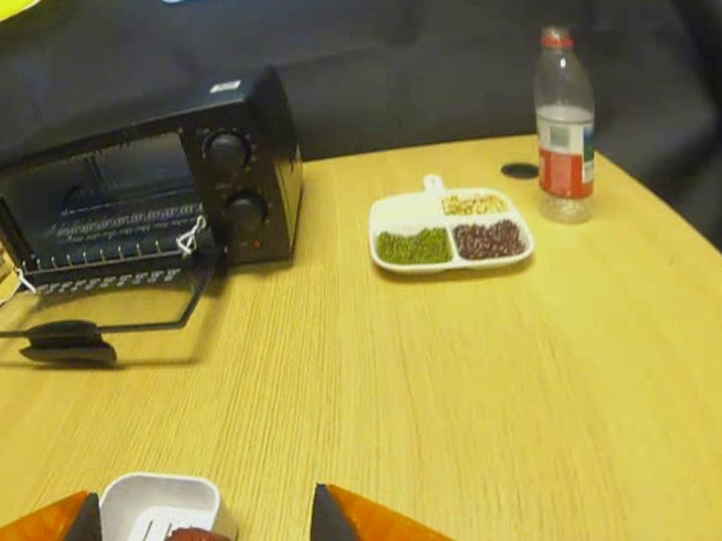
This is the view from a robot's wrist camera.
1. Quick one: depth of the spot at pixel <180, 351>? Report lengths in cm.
Close to 38.2 centimetres.
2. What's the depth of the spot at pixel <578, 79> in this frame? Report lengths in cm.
Close to 40.0 centimetres.
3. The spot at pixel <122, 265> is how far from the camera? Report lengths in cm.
That's 44.2 centimetres.
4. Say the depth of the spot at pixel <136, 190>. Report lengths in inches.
It's roughly 22.1 inches from the lens.
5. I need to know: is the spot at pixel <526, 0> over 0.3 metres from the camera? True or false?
True.
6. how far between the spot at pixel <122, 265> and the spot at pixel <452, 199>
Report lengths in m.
That's roughly 0.347 metres.
